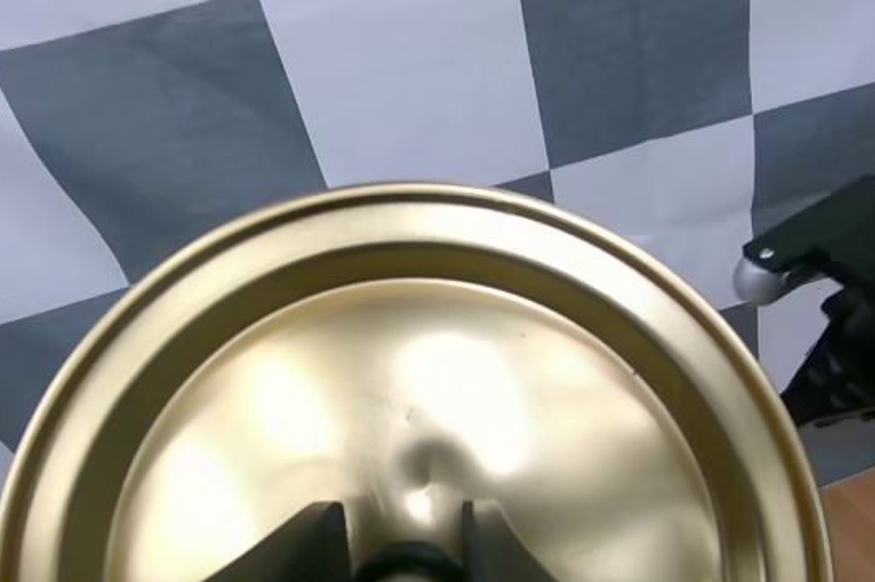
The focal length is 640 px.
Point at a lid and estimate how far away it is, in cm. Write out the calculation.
Location: (402, 351)
Edges: (39, 407), (816, 492)
Apparent size = √((816 - 39)² + (492 - 407)²) = 782 px
True size ≈ 17.3 cm
Depth = focal length · true size / apparent size = 640 · 17.3 / 782 = 14.2 cm
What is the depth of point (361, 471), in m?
0.148
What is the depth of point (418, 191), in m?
0.151
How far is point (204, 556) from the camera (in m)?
0.145
